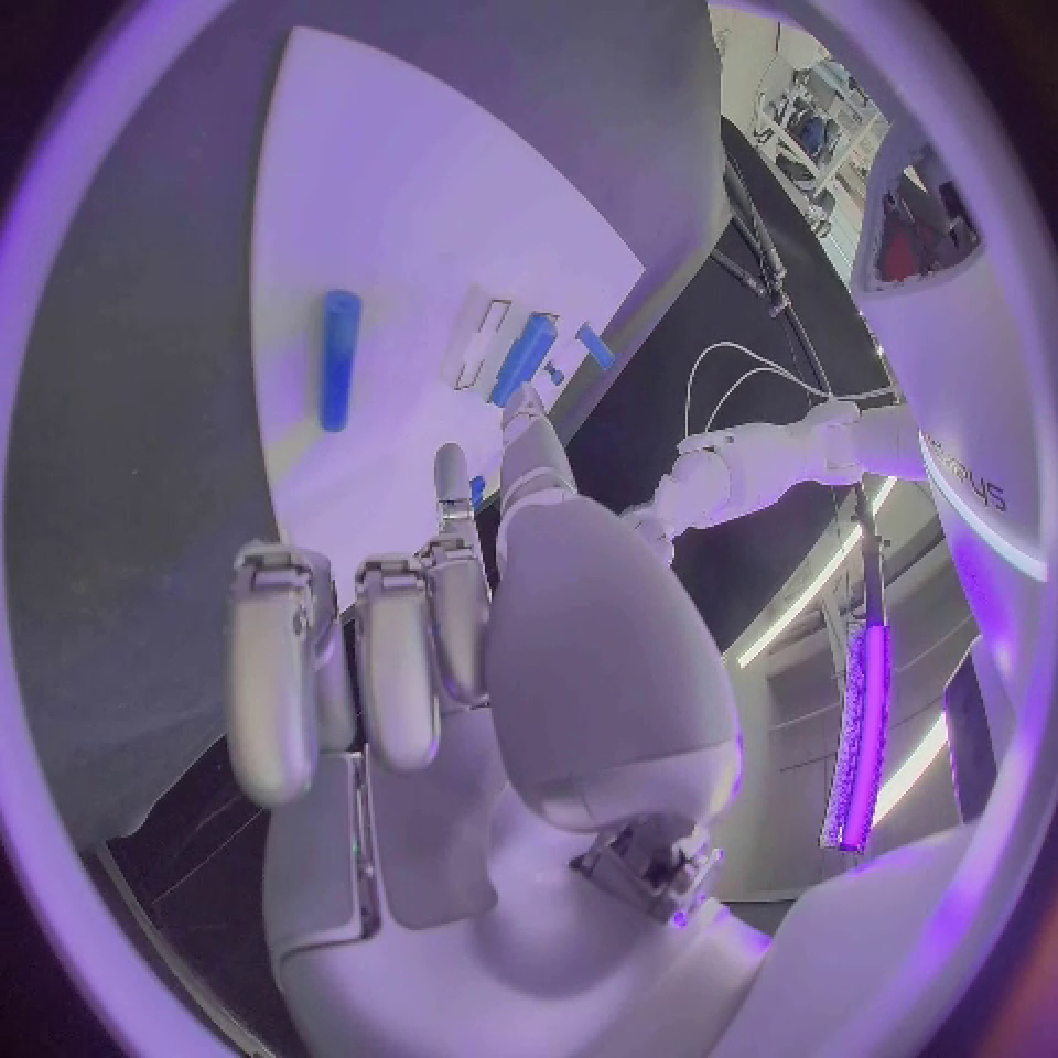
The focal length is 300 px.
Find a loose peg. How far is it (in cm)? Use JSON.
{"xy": [336, 358], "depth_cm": 9.1}
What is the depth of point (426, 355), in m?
0.150
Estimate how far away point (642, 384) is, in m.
0.688
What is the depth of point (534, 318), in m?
0.173
